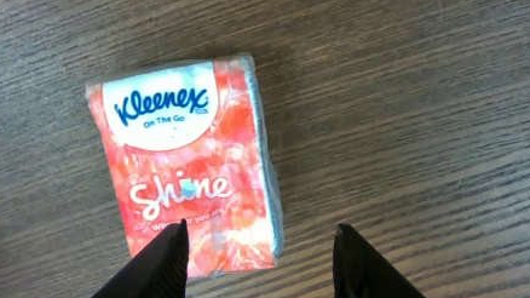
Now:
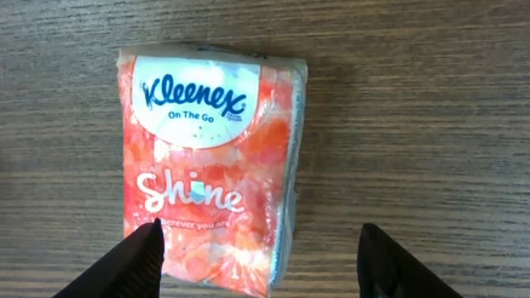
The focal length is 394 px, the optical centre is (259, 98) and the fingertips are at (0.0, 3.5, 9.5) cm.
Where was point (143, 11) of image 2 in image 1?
[96, 49]
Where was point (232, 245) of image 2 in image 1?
[231, 229]
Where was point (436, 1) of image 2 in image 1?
out of view
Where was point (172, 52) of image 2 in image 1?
[133, 72]
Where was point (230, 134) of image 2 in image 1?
[201, 127]
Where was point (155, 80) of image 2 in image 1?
[124, 99]
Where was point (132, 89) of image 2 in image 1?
[105, 113]
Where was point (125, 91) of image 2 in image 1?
[99, 117]
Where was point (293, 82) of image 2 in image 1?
[243, 68]
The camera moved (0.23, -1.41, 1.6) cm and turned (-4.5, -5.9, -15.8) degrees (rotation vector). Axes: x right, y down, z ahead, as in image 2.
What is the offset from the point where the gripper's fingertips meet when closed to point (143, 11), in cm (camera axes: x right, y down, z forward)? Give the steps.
Match in image 1: (96, 49)
Lens distortion: small
With the camera's turn undone = (96, 49) rotated by (4.5, 5.9, 15.8) degrees = (162, -17)
Disparity in y = -17 − 11 = -28 px
Pixels from centre = -17 − 98 = -115 px
Depth = (focal length × move down − pixels from centre × move ahead) ÷ disparity = (394 × (-1.41) − (-115) × 1.6) ÷ (-28) = (-555.54 − (-184)) ÷ (-28) = -371.54 ÷ (-28) = 13.3 cm
Right of the camera = (x − centre x) × depth ÷ focal length = (143 − 259) × 13.3 ÷ 394 = -3.9 cm
Down from the camera = (y − centre y) × depth ÷ focal length = (11 − 98) × 13.3 ÷ 394 = -2.9 cm
Offset = (right, down, depth) − fingertips = (-3.9, -2.9, 13.3) − (0.0, 3.5, 9.5) = (-3.9, -6.4, 3.8) cm
Is that point where the fingertips would close? no
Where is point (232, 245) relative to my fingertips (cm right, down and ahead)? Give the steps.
Match in image 1: (231, 229)
Lens distortion: small
With the camera's turn undone = (231, 229) rotated by (4.5, 5.9, 15.8) degrees = (242, 188)
Disparity in y = 188 − 245 = -57 px
Pixels from centre = 188 − 98 = 90 px
Depth = (focal length × move down − pixels from centre × move ahead) ÷ disparity = (394 × (-1.41) − 90 × 1.6) ÷ (-57) = (-555.54 − 144) ÷ (-57) = -699.54 ÷ (-57) = 12.3 cm
Right of the camera = (x − centre x) × depth ÷ focal length = (232 − 259) × 12.3 ÷ 394 = -0.8 cm
Down from the camera = (y − centre y) × depth ÷ focal length = (245 − 98) × 12.3 ÷ 394 = 4.6 cm
Offset = (right, down, depth) − fingertips = (-0.8, 4.6, 12.3) − (0.0, 3.5, 9.5) = (-0.8, 1.1, 2.8) cm
Is that point where the fingertips would close? no
